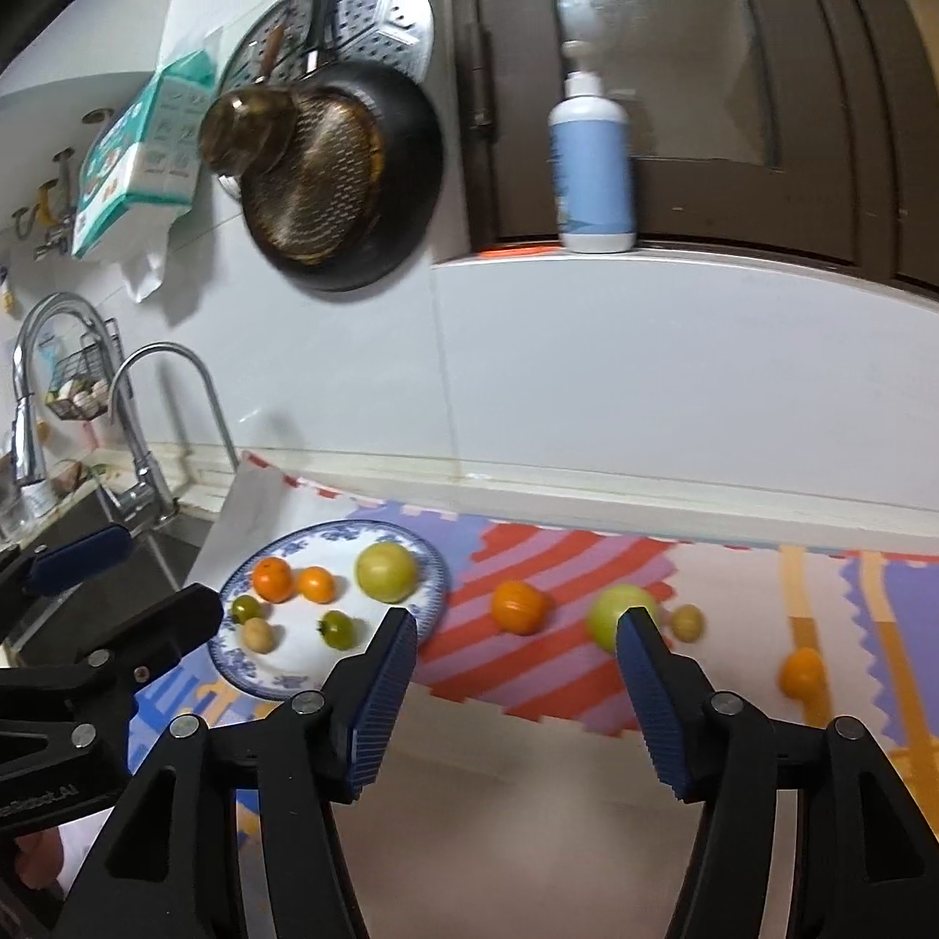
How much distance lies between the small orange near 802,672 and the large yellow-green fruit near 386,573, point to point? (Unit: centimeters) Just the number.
30.8
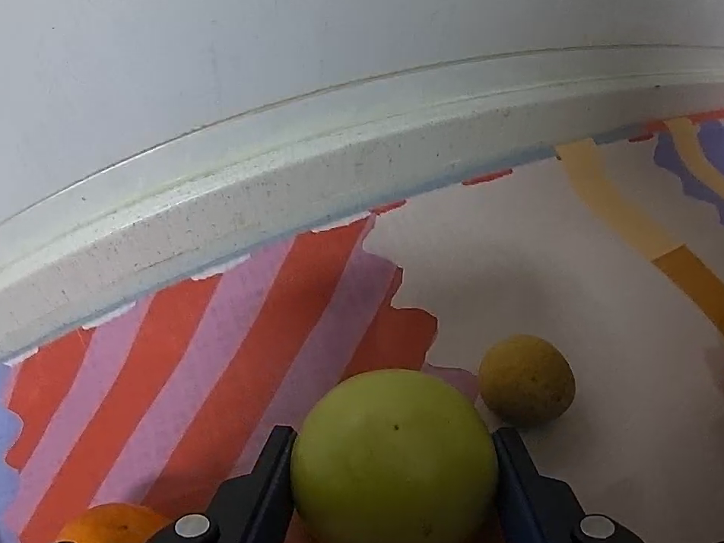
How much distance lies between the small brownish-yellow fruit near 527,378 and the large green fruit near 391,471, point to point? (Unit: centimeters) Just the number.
5.4
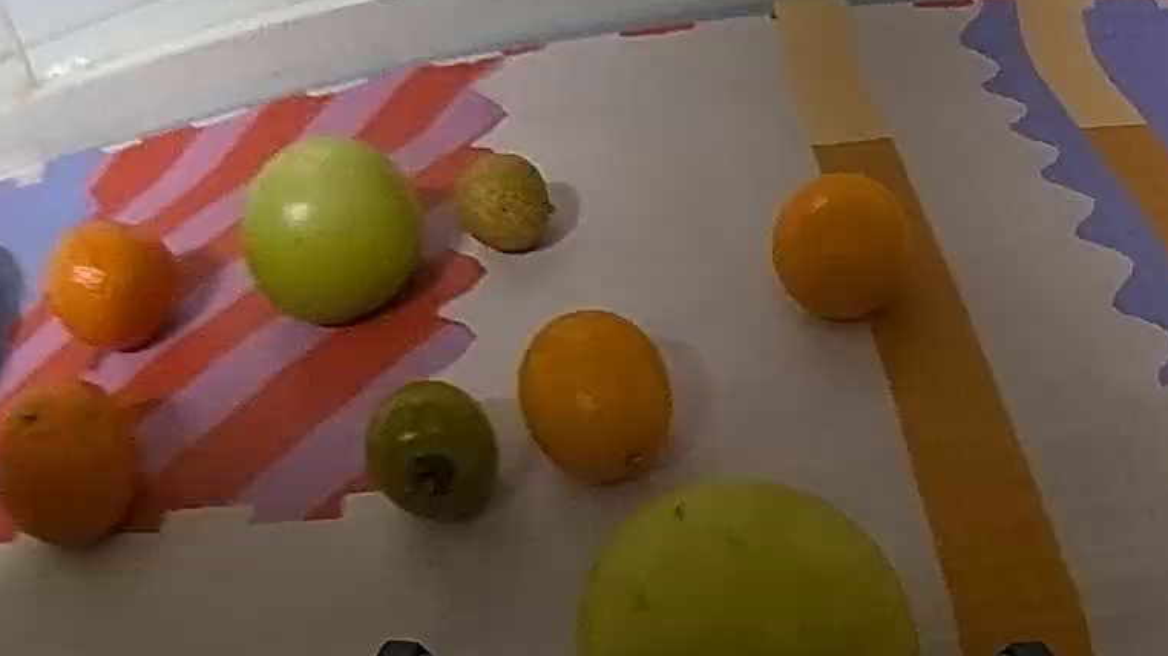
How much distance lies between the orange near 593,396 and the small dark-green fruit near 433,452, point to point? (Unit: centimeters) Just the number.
3.3
